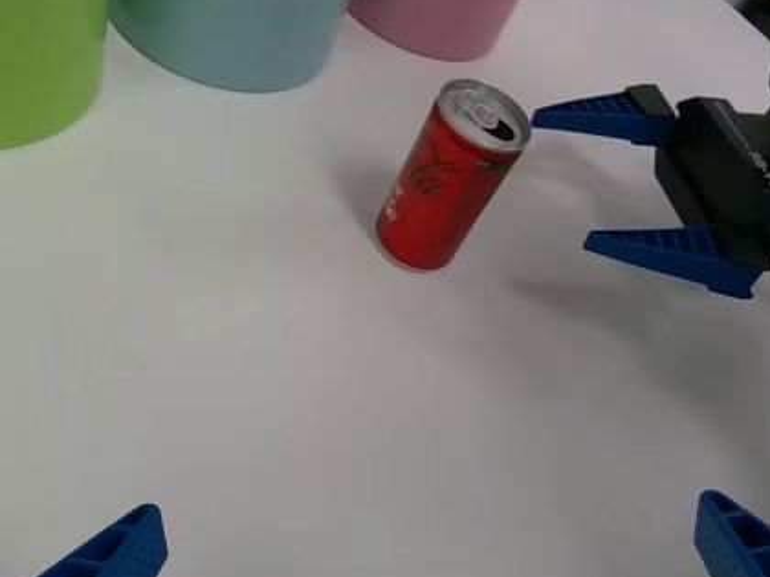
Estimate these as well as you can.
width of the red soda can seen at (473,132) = 5 centimetres
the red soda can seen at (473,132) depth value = 36 centimetres
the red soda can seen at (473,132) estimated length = 11 centimetres
